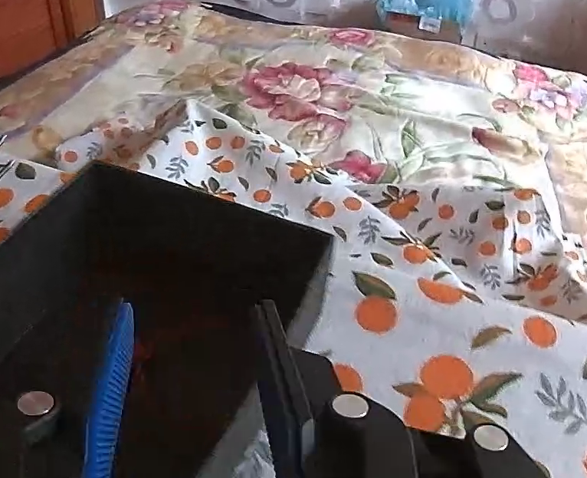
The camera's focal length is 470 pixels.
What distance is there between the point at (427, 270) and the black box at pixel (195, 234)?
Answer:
About 0.336 meters.
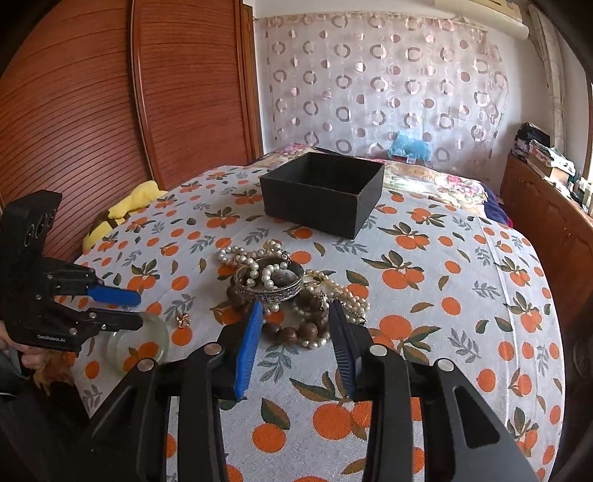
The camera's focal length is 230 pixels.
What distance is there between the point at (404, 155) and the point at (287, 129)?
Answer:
About 1.204 meters.
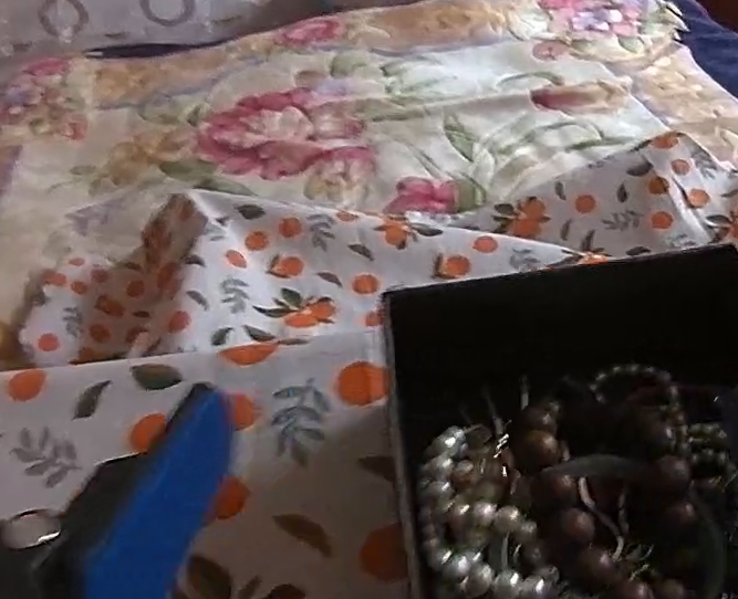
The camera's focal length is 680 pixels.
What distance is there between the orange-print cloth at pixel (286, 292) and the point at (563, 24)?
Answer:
About 0.903 meters.
